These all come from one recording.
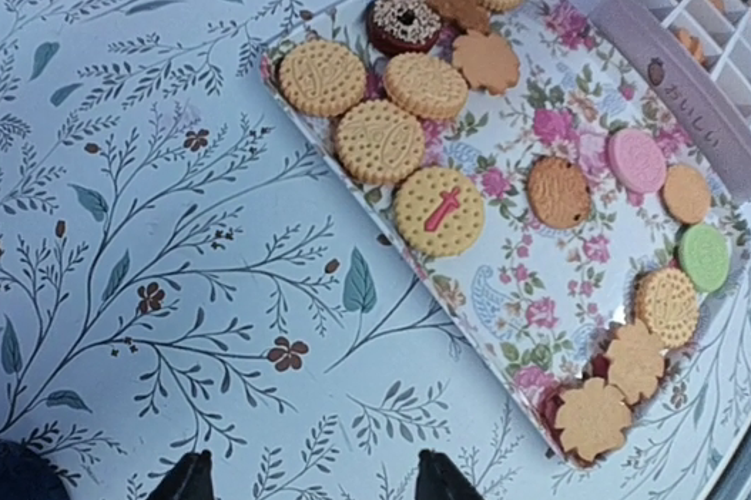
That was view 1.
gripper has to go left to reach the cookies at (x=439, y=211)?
no
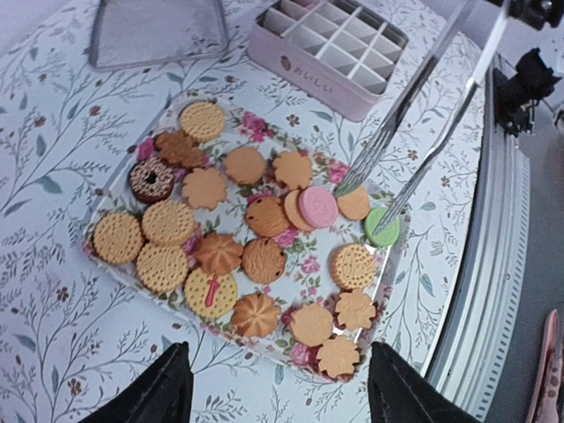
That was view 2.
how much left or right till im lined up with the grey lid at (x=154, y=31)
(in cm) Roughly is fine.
left by 17
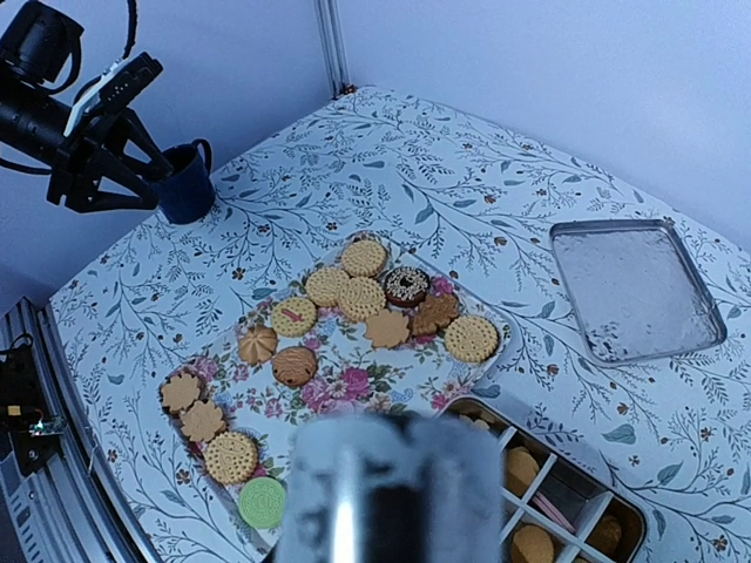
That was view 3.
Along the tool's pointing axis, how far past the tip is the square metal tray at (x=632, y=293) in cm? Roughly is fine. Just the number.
26
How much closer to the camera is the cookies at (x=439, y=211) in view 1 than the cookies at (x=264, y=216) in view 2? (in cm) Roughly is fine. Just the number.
4
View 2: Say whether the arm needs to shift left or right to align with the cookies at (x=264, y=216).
left
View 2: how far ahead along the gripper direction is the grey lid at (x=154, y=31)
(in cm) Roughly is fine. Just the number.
34
